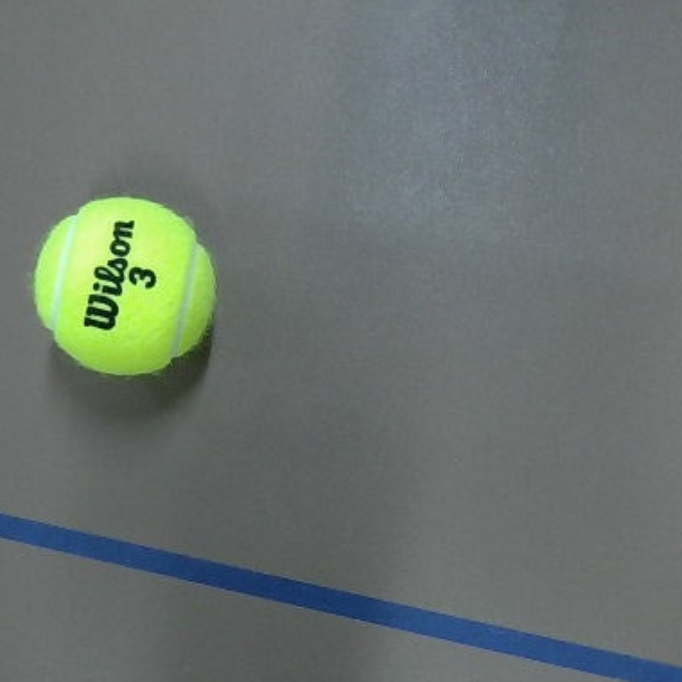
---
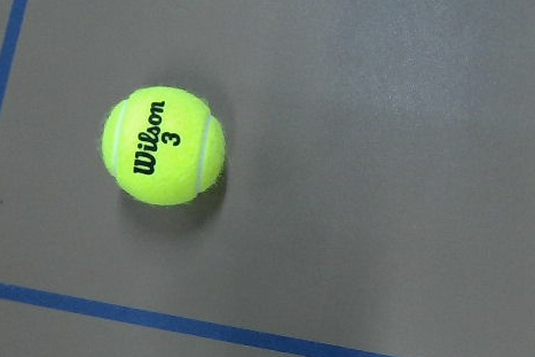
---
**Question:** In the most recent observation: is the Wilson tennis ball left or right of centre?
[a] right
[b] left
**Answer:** [b]

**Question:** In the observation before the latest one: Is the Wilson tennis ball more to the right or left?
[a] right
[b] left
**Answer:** [b]

